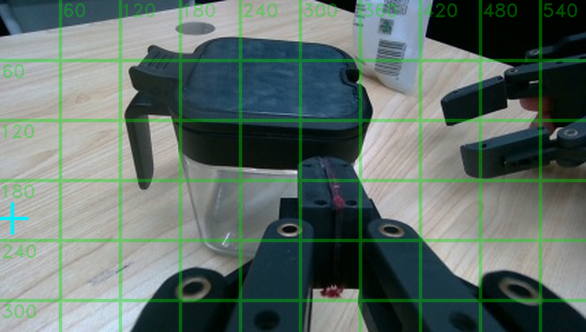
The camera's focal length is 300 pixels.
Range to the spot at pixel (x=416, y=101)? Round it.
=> ~29 centimeters
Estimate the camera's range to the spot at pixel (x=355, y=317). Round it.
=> ~14 centimeters
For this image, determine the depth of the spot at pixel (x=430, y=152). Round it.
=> ~23 centimeters
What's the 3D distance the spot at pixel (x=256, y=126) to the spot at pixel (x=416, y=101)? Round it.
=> ~24 centimeters
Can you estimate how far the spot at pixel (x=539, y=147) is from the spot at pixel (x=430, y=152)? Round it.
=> ~8 centimeters
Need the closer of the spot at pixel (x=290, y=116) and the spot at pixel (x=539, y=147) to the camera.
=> the spot at pixel (x=290, y=116)
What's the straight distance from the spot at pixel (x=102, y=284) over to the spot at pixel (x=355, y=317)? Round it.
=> ~12 centimeters
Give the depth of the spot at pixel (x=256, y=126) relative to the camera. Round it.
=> ~10 centimeters
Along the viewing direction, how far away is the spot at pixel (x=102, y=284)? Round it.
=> ~14 centimeters
